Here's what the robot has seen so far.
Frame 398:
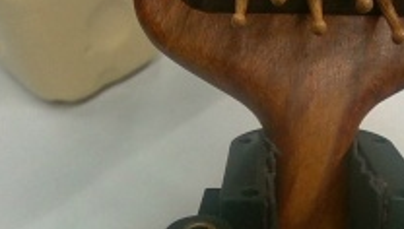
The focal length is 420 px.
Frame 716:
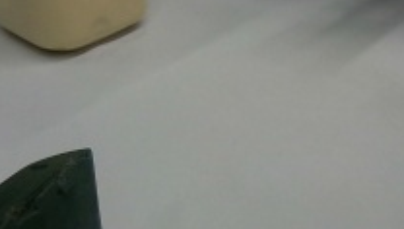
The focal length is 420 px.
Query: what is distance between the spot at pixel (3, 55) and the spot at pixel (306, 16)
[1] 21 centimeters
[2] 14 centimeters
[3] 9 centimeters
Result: [1] 21 centimeters
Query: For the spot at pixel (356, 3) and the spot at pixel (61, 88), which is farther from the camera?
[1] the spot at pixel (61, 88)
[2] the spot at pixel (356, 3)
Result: [2] the spot at pixel (356, 3)
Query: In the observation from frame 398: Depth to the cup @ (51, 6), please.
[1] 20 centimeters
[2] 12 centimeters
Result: [1] 20 centimeters
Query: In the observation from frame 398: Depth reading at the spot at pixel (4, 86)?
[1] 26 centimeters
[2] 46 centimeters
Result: [1] 26 centimeters
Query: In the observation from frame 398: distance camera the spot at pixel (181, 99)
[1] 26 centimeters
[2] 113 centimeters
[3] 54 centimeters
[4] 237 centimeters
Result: [1] 26 centimeters
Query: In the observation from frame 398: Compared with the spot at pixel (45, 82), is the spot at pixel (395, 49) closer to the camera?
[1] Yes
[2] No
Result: [1] Yes
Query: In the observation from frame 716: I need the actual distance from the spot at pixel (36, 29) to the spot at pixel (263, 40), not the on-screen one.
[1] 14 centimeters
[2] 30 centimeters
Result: [1] 14 centimeters
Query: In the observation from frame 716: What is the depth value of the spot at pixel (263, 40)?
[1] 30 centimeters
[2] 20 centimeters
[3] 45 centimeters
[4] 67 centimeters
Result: [1] 30 centimeters
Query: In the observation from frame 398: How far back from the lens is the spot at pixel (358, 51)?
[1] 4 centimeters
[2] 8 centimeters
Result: [2] 8 centimeters
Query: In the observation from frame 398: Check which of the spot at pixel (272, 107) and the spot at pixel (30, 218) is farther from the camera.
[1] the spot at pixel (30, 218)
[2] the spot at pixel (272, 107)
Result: [1] the spot at pixel (30, 218)
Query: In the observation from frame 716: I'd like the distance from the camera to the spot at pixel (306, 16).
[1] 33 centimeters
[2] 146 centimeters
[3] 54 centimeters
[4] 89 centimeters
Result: [1] 33 centimeters
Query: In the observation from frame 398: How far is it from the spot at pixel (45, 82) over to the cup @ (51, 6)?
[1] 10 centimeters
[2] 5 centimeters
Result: [2] 5 centimeters
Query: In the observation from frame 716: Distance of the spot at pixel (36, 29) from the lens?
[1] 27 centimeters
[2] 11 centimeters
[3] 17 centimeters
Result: [1] 27 centimeters
